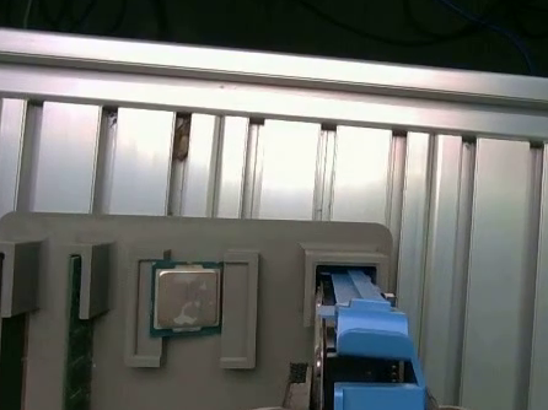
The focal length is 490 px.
How far back from the lens is the processor chip located at (184,295)? Reply in plain English.
The distance between the lens and the processor chip located at (184,295) is 24.4 centimeters.
To pick up the processor chip located at (184,295), how wide is it across? Reply in plain English.
In reality, the processor chip located at (184,295) is 3.2 centimeters wide.
what is distance between the grey parts tray located at (101,383) and the processor chip located at (184,295)
Reply in plain English.
The real-world distance between the grey parts tray located at (101,383) and the processor chip located at (184,295) is approximately 6.5 centimeters.
How far from the camera would you say the grey parts tray located at (101,383) is? Reply in plain English.
The z-distance from the camera to the grey parts tray located at (101,383) is 24.8 centimeters.
